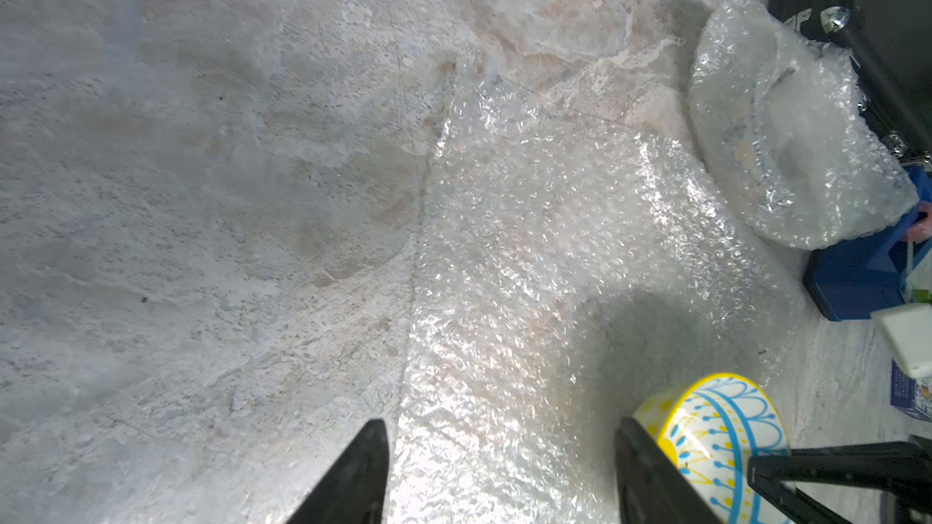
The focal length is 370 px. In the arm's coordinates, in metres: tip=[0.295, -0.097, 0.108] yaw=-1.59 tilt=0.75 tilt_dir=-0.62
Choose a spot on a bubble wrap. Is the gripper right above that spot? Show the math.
Bubble wrap: at (799, 163)
Where the gripper would land: (407, 352)
Offset right in the picture ~ 0.233 m
Offset up in the picture ~ 0.100 m
Picture right, in the arm's axes = (cos(yaw), sin(yaw)) = (cos(-1.59), sin(-1.59)) = (-0.019, -1.000)
Picture up, in the arm's axes = (-sin(yaw), cos(yaw)) = (1.000, -0.019)
Move = offset right * picture right + offset up * picture up = 0.233 * (-0.019, -1.000) + 0.100 * (1.000, -0.019) = (0.096, -0.235) m
Goal = tip + move = (0.295, -0.097) + (0.096, -0.235) = (0.391, -0.332) m
Length of the move = sqrt(0.096**2 + (-0.235)**2) = 0.254 m
Lined up (within 0.02 m)? 0.254 >= 0.02, so no
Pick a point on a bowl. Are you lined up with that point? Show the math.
Bowl: at (714, 422)
Where the gripper would land: (407, 352)
Offset right in the picture ~ 0.192 m
Offset up in the picture ~ -0.055 m
Picture right, in the arm's axes = (cos(yaw), sin(yaw)) = (cos(-1.59), sin(-1.59)) = (-0.019, -1.000)
Picture up, in the arm's axes = (-sin(yaw), cos(yaw)) = (1.000, -0.019)
Move = offset right * picture right + offset up * picture up = 0.192 * (-0.019, -1.000) + (-0.055) * (1.000, -0.019) = (-0.059, -0.191) m
Goal = tip + move = (0.295, -0.097) + (-0.059, -0.191) = (0.236, -0.288) m
Length of the move = sqrt((-0.059)**2 + (-0.191)**2) = 0.200 m
Lined up (within 0.02 m)? 0.200 >= 0.02, so no
